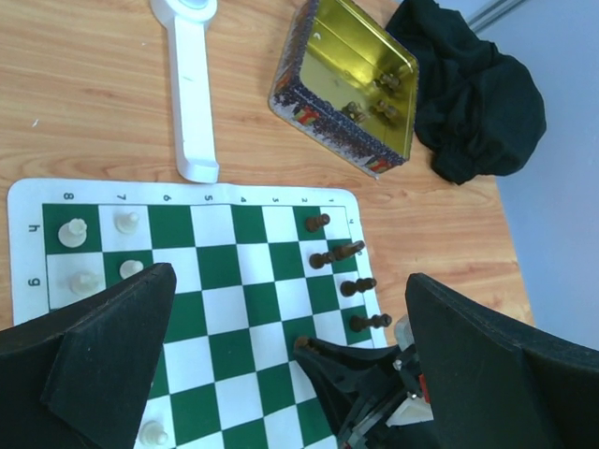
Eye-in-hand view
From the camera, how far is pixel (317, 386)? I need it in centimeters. About 33.6 centimeters.
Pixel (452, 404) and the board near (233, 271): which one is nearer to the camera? Pixel (452, 404) is the nearer one.
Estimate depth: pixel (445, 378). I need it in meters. It's about 0.110 meters away.
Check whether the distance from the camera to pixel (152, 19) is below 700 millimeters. yes
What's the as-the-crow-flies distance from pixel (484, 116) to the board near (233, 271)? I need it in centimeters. ~39.9 centimeters
